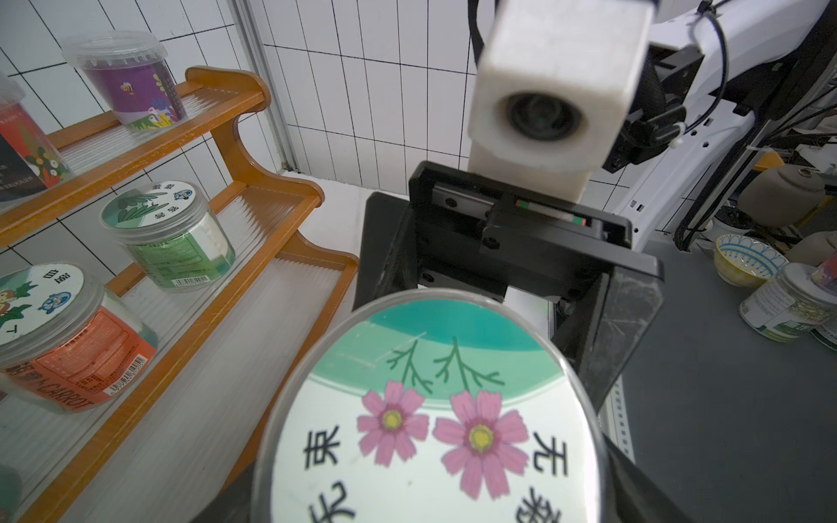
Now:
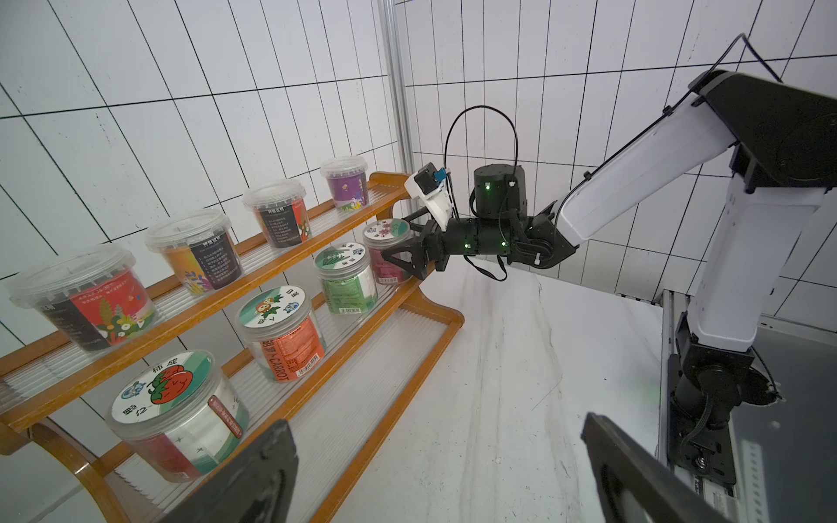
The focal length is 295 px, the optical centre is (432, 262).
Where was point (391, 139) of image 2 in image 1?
[226, 23]
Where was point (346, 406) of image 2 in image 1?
[220, 393]
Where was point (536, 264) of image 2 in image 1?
moved
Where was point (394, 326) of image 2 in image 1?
[275, 281]
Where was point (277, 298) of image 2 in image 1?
[25, 290]
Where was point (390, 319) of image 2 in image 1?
[265, 273]
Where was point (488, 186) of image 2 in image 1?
moved
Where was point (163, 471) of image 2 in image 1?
out of view
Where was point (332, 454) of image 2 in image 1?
[209, 457]
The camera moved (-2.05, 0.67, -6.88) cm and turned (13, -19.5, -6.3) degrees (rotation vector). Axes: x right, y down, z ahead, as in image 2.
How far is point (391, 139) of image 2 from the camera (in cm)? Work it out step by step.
Same point in image 1: (226, 23)
Lens distortion: small, but non-square pixels can throw off triangulation
Depth ≈ 89.3 cm
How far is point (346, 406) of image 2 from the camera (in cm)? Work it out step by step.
Same point in image 1: (220, 393)
Lens distortion: small, but non-square pixels can throw off triangulation
Depth ≈ 49.4 cm
